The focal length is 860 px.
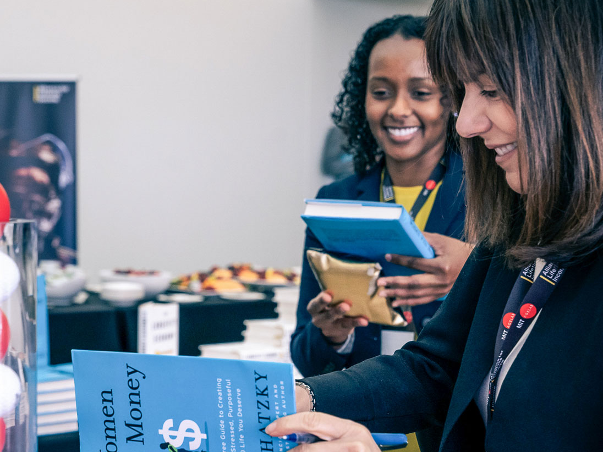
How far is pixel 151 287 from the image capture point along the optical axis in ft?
13.8

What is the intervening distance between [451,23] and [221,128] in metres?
6.53

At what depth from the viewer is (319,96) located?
8.28 meters

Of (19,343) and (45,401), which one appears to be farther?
(45,401)

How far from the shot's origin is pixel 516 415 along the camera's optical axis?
3.60 feet

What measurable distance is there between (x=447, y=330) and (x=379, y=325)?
0.64 m

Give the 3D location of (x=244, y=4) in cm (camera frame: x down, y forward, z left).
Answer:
(-198, 769, 51)

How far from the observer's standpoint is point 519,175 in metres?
1.14

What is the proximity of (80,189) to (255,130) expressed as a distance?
1.83 m

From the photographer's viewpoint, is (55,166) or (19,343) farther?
(55,166)

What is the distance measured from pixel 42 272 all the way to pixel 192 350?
91cm

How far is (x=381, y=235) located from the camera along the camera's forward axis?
1.80 metres

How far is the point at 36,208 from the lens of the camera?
5.98 metres

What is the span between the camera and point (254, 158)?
25.8 feet

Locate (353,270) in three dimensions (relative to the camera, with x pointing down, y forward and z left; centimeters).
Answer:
(10, 190, -11)

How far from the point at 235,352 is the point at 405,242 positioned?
1.44m

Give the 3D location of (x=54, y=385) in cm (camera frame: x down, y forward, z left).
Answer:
(47, 249, 73)

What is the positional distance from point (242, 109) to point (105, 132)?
1412 millimetres

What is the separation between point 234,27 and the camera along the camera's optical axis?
7.63 m

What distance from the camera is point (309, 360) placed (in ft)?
6.87

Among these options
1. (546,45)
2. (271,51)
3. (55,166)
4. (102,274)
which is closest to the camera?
(546,45)

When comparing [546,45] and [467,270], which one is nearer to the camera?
[546,45]

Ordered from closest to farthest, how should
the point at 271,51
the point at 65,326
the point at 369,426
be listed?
the point at 369,426
the point at 65,326
the point at 271,51
